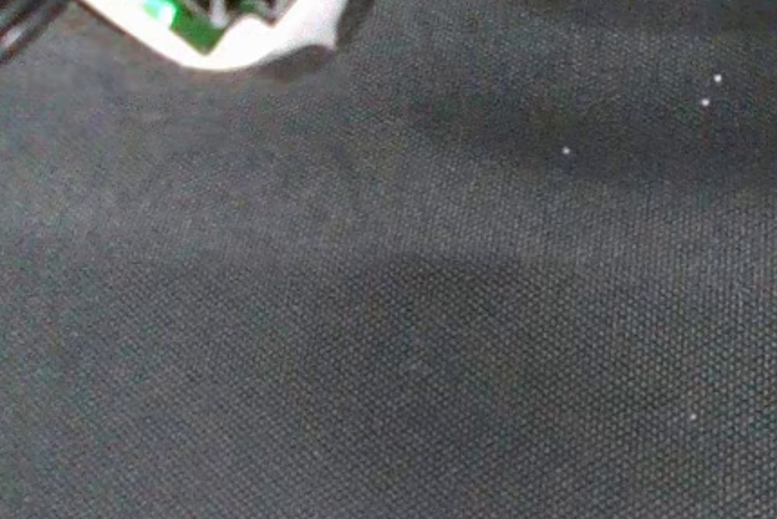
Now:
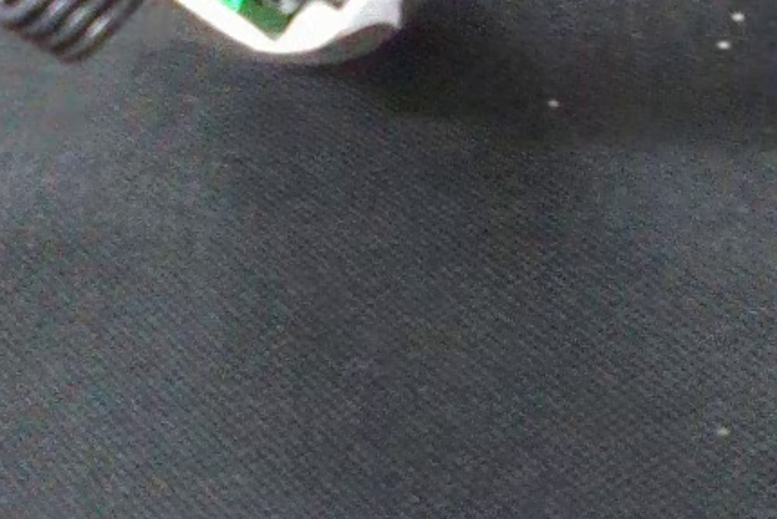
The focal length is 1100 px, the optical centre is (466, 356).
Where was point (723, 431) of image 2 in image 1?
[693, 416]
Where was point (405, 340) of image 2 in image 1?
[447, 346]
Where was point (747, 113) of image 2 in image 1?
[721, 159]
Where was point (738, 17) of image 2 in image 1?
[718, 78]
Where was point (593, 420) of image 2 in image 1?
[593, 408]
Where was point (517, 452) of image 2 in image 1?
[534, 434]
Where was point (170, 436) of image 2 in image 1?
[266, 422]
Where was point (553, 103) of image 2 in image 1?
[566, 151]
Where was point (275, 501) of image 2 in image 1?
[348, 472]
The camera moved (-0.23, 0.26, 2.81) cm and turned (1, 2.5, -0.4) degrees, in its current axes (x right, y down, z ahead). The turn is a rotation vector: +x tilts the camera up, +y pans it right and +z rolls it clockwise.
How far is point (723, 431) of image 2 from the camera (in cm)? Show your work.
Same point in image 1: (693, 416)
Lens distortion: small
Corrected for the turn = (693, 416) rotated by (-1, -2.5, 0.4) degrees = (643, 436)
Disparity in x = 643 − 723 = -80 px
Pixels from centre = 643 − 466 = 177 px
Depth = (focal length × move right − pixels from centre × move ahead) / disparity = (1100 × (-0.23) − 177 × 2.81) / (-80) = (-253 − 497.37) / (-80) = -750.37 / (-80) = 9.4 cm
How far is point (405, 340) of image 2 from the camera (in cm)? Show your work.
Same point in image 1: (447, 346)
Lens distortion: small
Corrected for the turn = (447, 346) rotated by (-1, -2.5, 0.4) degrees = (399, 365)
Disparity in y = 365 − 340 = 25 px
Pixels from centre = 365 − 356 = 9 px
Depth = (focal length × move down − pixels from centre × move ahead) / disparity = (1100 × 0.26 − 9 × 2.81) / 25 = (286 − 25.29) / 25 = 260.71 / 25 = 10.4 cm
